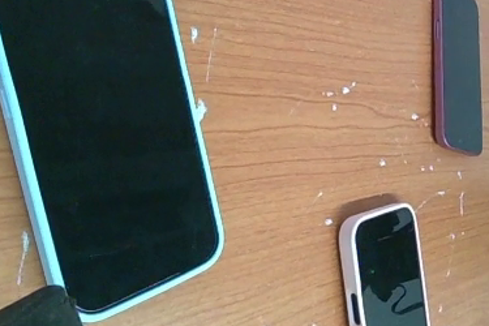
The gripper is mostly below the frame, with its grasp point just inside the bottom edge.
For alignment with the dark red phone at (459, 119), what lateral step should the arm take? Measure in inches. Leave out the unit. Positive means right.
4.6
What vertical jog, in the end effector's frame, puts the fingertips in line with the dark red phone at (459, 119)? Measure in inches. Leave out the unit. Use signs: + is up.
-3.8
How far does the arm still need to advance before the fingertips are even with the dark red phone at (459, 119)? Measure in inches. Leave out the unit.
12.4
